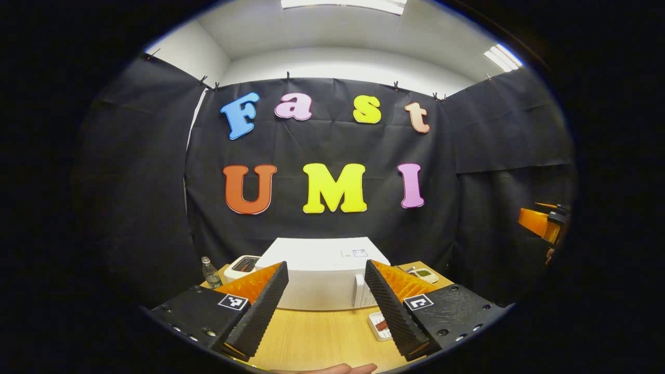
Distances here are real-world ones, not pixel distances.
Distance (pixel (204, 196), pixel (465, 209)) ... 155 centimetres
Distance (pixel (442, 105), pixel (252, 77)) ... 146 centimetres
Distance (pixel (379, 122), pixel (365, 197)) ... 52 centimetres
